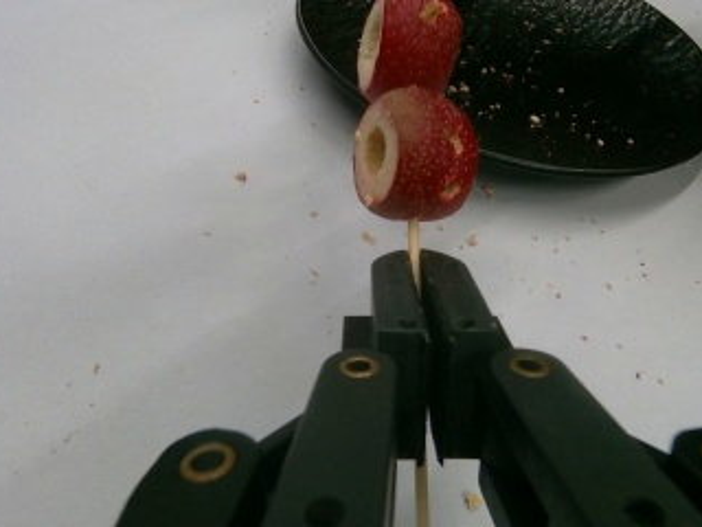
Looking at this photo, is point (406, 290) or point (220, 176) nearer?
point (406, 290)

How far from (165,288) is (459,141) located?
105 millimetres

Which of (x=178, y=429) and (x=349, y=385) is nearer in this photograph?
(x=349, y=385)

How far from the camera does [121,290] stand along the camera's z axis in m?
0.147

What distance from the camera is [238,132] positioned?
196 mm

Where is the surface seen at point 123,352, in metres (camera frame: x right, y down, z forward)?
(-0.064, 0.025, 0.135)

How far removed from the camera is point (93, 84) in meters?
0.205

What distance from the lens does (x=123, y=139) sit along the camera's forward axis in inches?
7.33

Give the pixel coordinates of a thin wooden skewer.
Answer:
(411, 236)

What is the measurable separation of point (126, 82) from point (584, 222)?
20.2 cm

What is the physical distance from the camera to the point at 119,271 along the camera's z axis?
151 mm

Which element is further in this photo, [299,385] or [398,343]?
[299,385]

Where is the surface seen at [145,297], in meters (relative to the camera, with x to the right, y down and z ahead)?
(-0.063, 0.010, 0.147)

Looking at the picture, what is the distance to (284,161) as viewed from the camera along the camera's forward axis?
18.9cm

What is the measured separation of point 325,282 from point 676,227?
0.149 m

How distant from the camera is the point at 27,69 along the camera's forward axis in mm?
205

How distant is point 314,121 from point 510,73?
103 mm

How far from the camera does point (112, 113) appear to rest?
0.639ft
